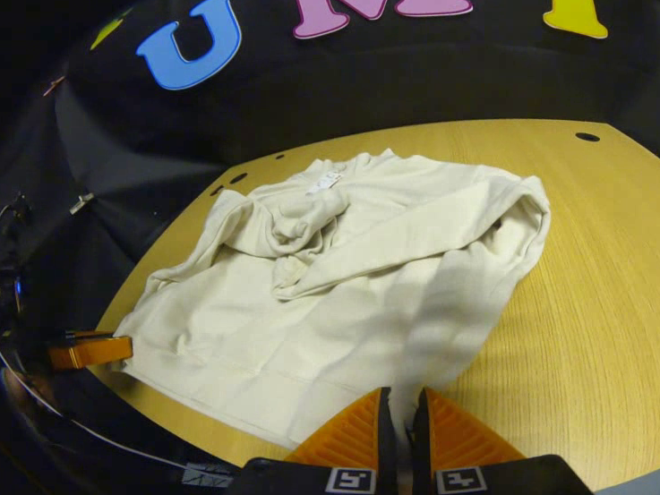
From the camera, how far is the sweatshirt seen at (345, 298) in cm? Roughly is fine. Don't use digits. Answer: Twenty-six centimetres.
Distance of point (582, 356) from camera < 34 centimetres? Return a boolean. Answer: True
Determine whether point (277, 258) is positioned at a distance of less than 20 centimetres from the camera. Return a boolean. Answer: False
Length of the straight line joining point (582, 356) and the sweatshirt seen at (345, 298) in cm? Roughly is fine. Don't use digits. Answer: Twenty-one centimetres.
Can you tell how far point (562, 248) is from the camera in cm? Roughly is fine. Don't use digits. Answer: Twenty-two centimetres.
